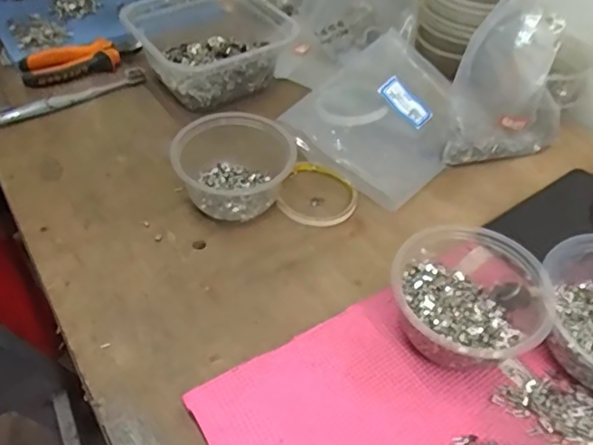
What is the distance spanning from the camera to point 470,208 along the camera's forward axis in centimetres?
57.8

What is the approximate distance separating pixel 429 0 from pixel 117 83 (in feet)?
1.294

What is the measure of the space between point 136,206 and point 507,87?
1.297ft

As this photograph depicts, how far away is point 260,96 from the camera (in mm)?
687

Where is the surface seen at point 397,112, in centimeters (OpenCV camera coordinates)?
(11.2, -12.2, 63.9)

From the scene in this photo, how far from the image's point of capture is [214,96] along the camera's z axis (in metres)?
0.648

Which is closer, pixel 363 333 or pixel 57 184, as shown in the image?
pixel 363 333

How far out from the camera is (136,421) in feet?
1.337

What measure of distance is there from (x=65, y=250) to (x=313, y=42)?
0.419 m

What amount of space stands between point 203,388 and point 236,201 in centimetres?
19.0

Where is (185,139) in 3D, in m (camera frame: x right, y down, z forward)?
(-0.106, -0.079, 0.536)

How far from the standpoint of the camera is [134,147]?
0.614 metres

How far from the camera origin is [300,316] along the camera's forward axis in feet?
1.557

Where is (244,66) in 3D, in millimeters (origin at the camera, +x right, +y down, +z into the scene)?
(-58, -174, 631)

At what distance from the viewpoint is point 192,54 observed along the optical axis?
68.9 cm

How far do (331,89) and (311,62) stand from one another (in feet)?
0.399

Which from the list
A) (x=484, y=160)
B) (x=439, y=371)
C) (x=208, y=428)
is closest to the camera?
(x=208, y=428)

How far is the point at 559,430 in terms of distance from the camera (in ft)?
1.357

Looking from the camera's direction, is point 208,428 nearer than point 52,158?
Yes

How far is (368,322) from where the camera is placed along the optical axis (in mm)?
467

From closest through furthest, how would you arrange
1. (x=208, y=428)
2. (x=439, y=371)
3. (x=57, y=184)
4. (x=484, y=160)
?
(x=208, y=428) → (x=439, y=371) → (x=57, y=184) → (x=484, y=160)
